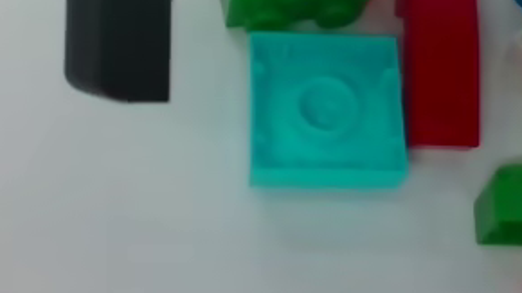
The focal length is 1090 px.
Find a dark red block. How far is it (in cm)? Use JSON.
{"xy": [441, 45], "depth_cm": 23.7}
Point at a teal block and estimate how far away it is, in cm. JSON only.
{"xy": [326, 108], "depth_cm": 22.6}
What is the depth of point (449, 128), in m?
0.231
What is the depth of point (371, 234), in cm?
22.5
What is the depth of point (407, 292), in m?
0.221
